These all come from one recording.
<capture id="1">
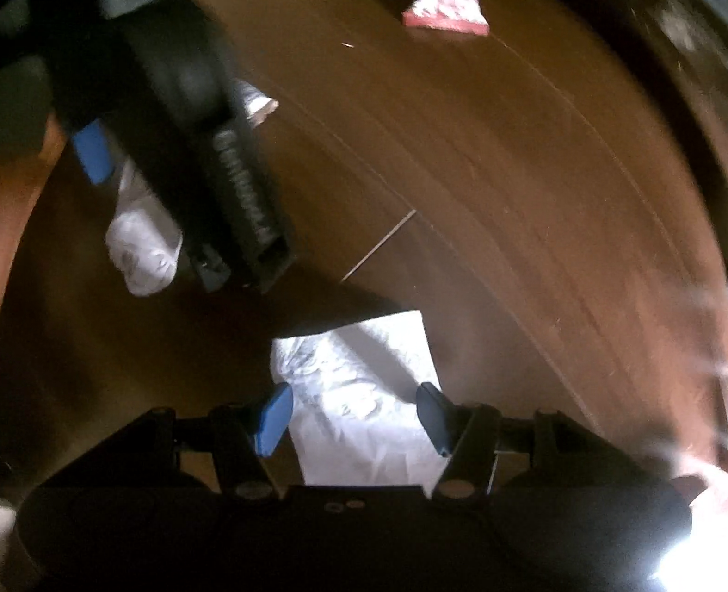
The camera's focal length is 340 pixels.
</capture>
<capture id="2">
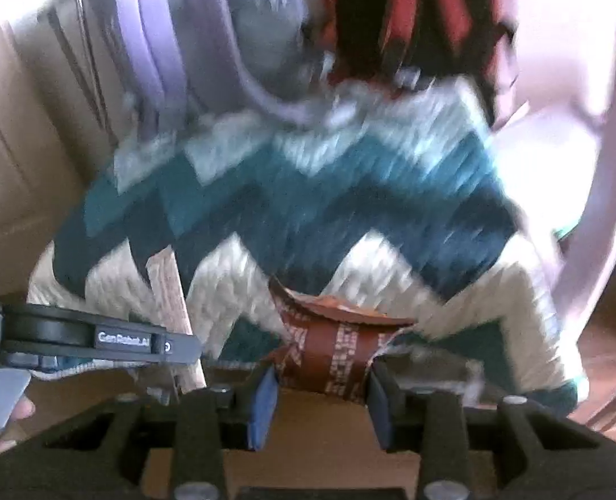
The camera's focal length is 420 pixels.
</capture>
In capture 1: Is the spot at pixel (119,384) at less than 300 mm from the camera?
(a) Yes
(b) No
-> (a) Yes
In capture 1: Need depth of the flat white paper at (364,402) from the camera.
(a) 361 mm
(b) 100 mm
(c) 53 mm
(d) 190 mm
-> (d) 190 mm
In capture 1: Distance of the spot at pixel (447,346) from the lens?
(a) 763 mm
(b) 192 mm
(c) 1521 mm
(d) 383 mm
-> (b) 192 mm
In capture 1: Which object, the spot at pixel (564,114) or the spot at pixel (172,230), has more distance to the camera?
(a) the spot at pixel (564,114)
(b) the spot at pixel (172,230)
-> (a) the spot at pixel (564,114)
